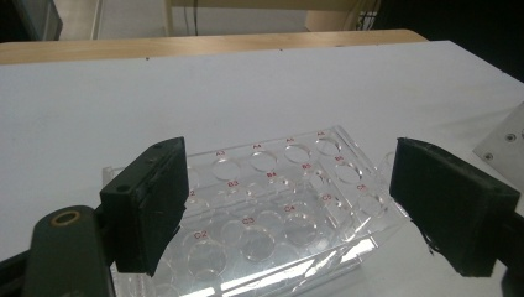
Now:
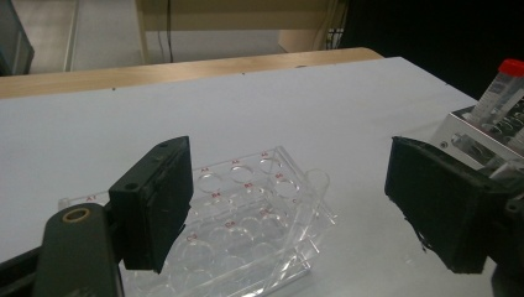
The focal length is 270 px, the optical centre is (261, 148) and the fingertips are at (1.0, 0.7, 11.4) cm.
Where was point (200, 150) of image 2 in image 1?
[237, 127]
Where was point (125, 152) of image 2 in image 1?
[159, 124]
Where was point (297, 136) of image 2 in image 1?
[340, 118]
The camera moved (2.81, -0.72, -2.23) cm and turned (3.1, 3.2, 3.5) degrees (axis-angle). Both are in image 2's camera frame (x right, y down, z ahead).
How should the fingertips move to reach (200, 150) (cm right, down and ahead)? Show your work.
Match in image 1: (237, 127)
Lens distortion: small
Corrected for the turn = (237, 127) rotated by (-3.1, -3.2, -3.5) degrees = (221, 144)
Shift in x = 221 - 200 = 21 px
Pixels from centre = 221 - 261 = -40 px
Depth = (focal length * move right - pixels from centre * move ahead) / shift = (270 * 2.81 - (-40) * (-2.23)) / 21 = (758.7 - 89.2) / 21 = 669.5 / 21 = 31.9 cm
Right of the camera = (x - centre x) * depth / focal length = (200 - 261) * 31.9 / 270 = -7.2 cm
Down from the camera = (y - centre y) * depth / focal length = (150 - 148) * 31.9 / 270 = 0.2 cm
From the fingertips = (right, down, depth) - fingertips = (-7.2, 0.2, 31.9) - (1.0, 0.7, 11.4) = (-8.2, -0.5, 20.5) cm
Between the fingers? no
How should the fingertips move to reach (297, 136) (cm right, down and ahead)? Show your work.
Match in image 1: (340, 118)
Lens distortion: small
Corrected for the turn = (340, 118) rotated by (-3.1, -3.2, -3.5) degrees = (322, 129)
Shift in x = 322 - 297 = 25 px
Pixels from centre = 322 - 261 = 61 px
Depth = (focal length * move right - pixels from centre * move ahead) / shift = (270 * 2.81 - 61 * (-2.23)) / 25 = (758.7 - (-136.03)) / 25 = 894.73 / 25 = 35.8 cm
Right of the camera = (x - centre x) * depth / focal length = (297 - 261) * 35.8 / 270 = 4.8 cm
Down from the camera = (y - centre y) * depth / focal length = (136 - 148) * 35.8 / 270 = -1.6 cm
From the fingertips = (right, down, depth) - fingertips = (4.8, -1.6, 35.8) - (1.0, 0.7, 11.4) = (3.8, -2.3, 24.4) cm
Between the fingers? no
